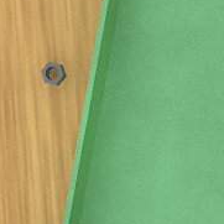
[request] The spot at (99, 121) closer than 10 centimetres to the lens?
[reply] nope
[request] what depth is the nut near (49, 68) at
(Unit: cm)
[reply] It's roughly 25.8 centimetres from the lens.
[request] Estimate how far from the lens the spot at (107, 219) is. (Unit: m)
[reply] Around 0.249 metres.
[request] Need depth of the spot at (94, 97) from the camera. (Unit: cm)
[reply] Close to 23.9 centimetres.
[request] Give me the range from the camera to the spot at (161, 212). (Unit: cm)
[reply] Around 24.3 centimetres.
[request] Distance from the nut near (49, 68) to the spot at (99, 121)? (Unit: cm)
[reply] Just about 3.5 centimetres.
